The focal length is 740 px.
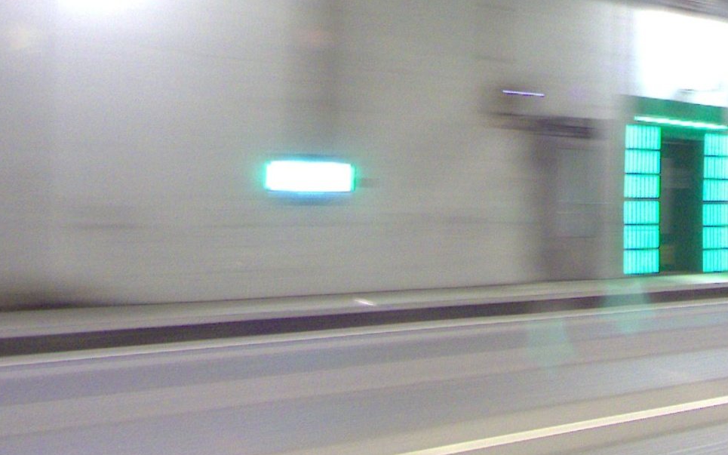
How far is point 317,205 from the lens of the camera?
29.2 ft

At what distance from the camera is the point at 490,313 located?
826cm

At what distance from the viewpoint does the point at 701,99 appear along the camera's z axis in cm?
1099

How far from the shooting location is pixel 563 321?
783 cm

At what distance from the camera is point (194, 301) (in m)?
8.47

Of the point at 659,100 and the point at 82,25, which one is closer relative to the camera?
the point at 82,25

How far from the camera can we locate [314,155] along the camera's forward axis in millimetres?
8807

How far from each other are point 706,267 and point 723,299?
6.97 ft

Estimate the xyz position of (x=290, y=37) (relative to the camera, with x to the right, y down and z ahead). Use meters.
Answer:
(-0.81, -2.10, 8.69)

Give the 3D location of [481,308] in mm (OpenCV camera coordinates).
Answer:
(1318, 871, 8236)

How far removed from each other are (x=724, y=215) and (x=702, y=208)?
1.63 ft

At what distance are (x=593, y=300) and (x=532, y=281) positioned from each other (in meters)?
1.14

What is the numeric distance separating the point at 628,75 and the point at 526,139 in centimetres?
210

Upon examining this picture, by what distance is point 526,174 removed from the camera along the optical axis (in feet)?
32.4

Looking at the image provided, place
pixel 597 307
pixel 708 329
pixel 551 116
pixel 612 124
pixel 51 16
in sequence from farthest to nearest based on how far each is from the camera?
1. pixel 612 124
2. pixel 551 116
3. pixel 597 307
4. pixel 51 16
5. pixel 708 329

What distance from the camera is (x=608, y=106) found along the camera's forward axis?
1035cm

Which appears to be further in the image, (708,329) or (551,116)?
(551,116)

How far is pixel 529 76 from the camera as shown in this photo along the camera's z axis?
9.82 metres

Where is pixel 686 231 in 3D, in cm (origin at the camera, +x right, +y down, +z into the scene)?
(518, 8, 1131)

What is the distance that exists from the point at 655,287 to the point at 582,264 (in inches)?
46.8

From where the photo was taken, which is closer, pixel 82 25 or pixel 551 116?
pixel 82 25

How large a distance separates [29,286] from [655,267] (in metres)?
8.52

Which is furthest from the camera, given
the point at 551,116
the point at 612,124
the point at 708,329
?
the point at 612,124
